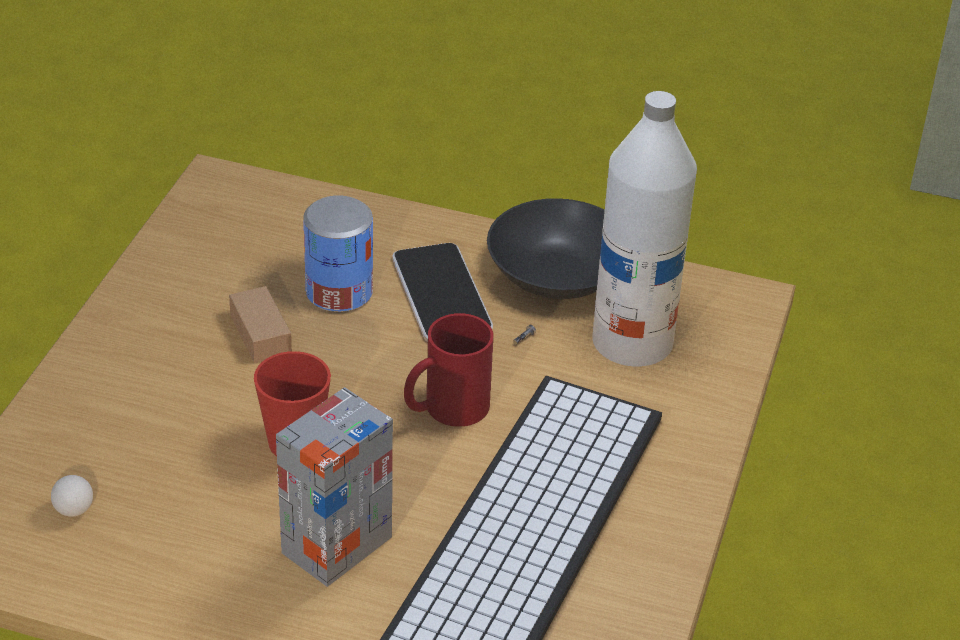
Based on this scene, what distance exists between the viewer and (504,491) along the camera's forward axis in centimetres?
185.0

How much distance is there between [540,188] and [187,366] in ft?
6.052

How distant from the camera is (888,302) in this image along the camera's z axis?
3.527 metres

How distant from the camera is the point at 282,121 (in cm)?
390.6

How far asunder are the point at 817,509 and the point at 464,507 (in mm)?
1407

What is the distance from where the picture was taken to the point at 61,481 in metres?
1.807

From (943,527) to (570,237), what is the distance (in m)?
1.214

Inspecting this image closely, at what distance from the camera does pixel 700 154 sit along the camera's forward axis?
3869mm

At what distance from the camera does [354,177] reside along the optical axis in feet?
12.358

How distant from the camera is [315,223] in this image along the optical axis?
200.9cm

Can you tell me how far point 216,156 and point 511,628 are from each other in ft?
7.360

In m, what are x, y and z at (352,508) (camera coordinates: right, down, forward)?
(-0.117, 0.173, 1.735)

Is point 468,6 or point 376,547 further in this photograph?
point 468,6

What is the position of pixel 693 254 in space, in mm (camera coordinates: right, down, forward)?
(408, -125, 3616)

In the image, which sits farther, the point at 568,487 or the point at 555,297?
the point at 555,297

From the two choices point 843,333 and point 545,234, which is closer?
point 545,234

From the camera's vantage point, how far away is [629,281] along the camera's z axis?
194.6 cm
